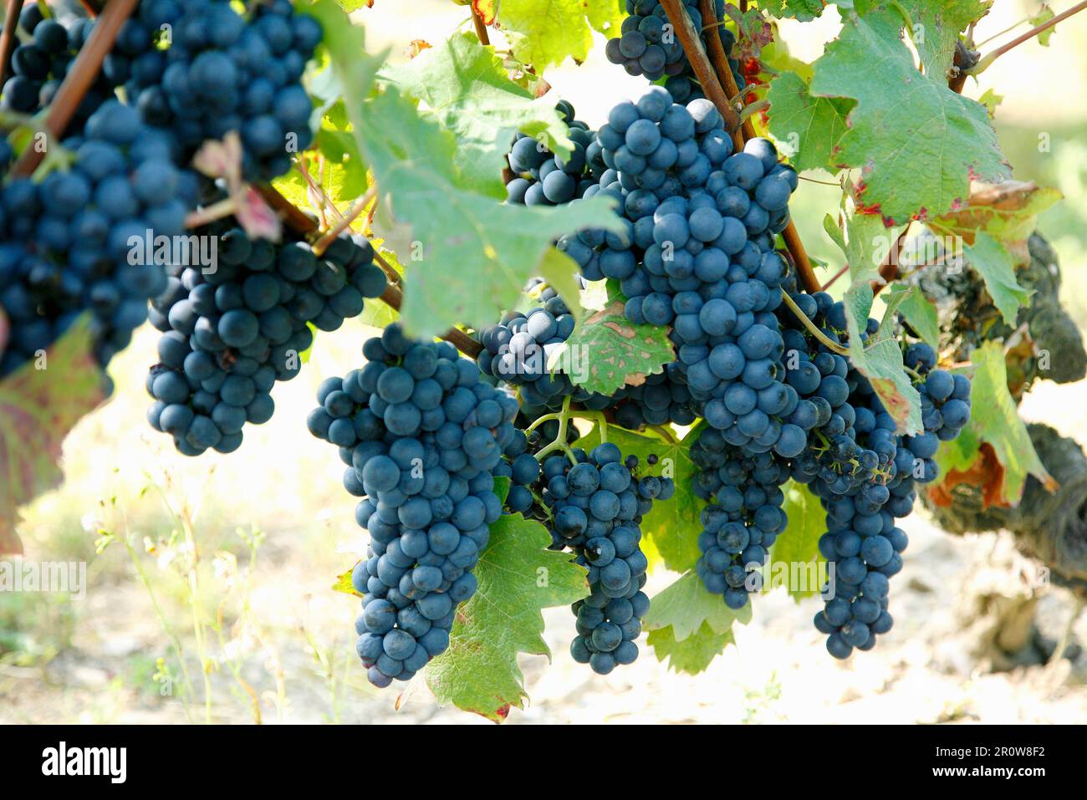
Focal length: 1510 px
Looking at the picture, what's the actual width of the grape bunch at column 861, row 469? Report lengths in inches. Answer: 2.9 inches.
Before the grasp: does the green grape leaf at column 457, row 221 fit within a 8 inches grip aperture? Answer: Yes.
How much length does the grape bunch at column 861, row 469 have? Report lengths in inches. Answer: 6.9 inches.
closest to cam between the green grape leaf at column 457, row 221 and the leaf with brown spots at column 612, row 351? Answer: The green grape leaf.
